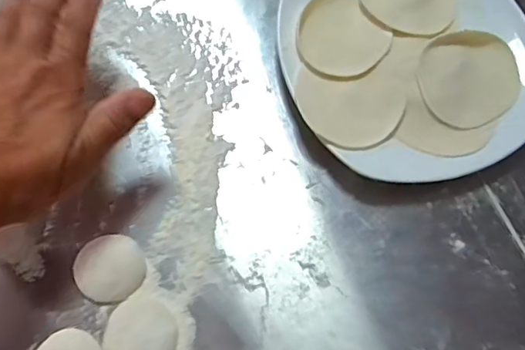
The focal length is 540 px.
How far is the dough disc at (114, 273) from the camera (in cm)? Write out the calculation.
Edge pixels: (72, 269), (146, 269)
True span ≈ 4.5 cm
Apparent span = 146 − 72 = 74 px
Distance = focal length × true span ÷ apparent span = 540 × 4.5 ÷ 74 = 32.8 cm
